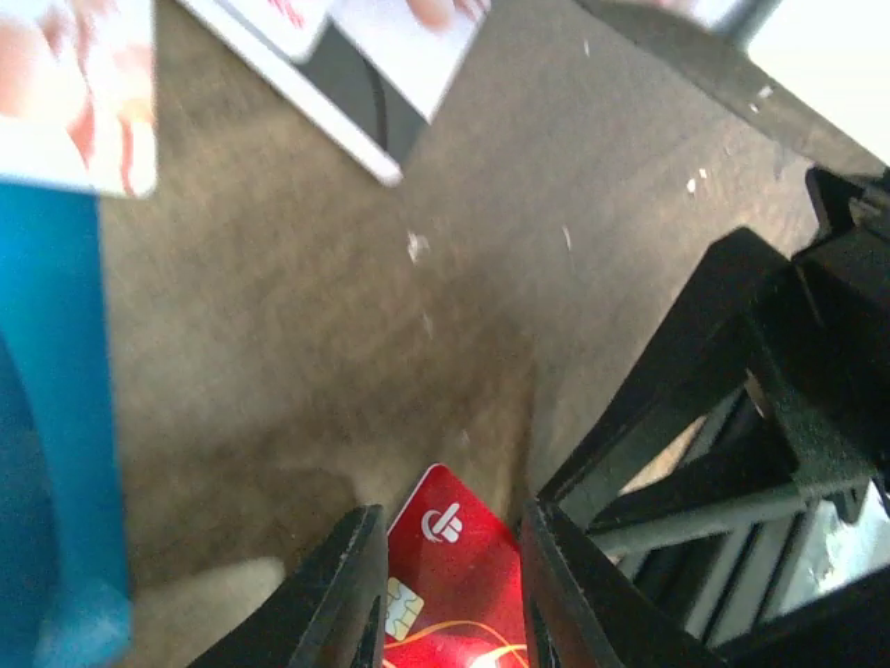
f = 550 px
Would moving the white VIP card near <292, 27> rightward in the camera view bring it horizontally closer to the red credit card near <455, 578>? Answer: yes
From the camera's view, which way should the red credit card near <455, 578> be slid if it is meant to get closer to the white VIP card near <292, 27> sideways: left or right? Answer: left
